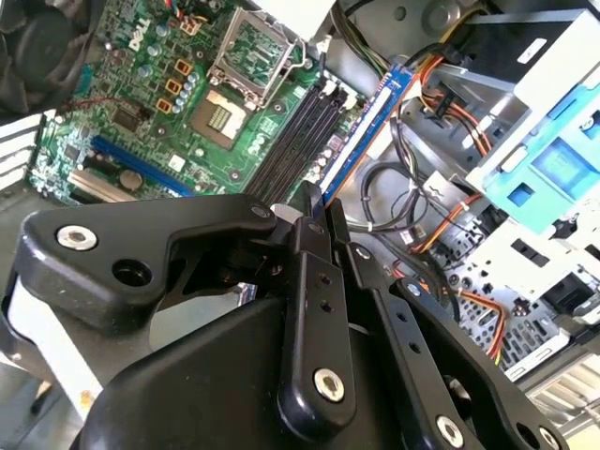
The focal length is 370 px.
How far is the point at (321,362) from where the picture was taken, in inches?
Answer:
2.7
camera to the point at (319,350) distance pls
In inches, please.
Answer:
2.7
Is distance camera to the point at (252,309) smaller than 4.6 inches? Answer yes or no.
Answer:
yes
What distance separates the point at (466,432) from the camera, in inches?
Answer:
2.6
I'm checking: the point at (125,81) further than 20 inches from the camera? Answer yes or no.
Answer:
no
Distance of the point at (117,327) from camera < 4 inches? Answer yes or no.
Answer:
yes
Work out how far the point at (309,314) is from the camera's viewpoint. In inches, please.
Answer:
3.1
